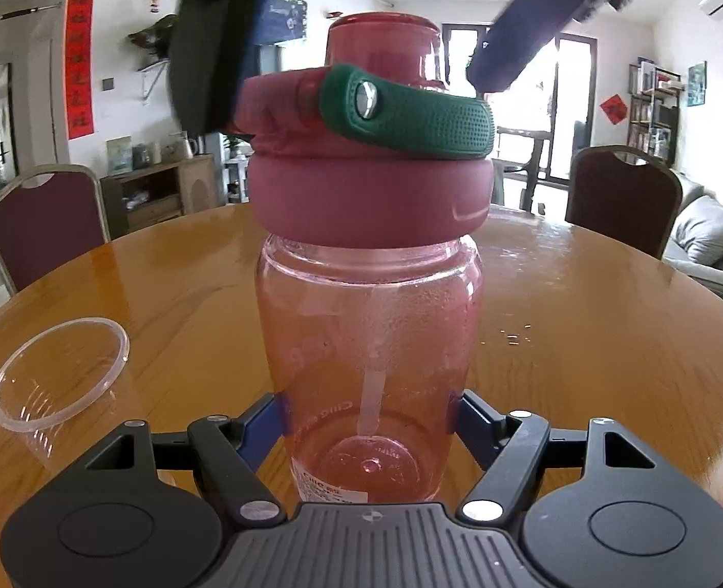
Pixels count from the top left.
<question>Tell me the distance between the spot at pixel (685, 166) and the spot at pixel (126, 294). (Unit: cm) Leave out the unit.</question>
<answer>464.9</answer>
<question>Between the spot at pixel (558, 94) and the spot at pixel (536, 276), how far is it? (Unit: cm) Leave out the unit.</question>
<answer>566.7</answer>
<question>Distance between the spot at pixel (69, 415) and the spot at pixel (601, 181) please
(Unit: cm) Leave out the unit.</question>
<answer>139.9</answer>
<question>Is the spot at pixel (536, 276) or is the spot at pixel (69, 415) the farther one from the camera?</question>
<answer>spot at pixel (536, 276)</answer>
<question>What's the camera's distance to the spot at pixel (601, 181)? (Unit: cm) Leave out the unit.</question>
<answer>106.2</answer>
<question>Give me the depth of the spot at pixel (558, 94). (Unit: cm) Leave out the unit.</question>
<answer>450.6</answer>
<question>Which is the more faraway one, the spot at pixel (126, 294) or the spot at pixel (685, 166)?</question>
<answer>spot at pixel (685, 166)</answer>
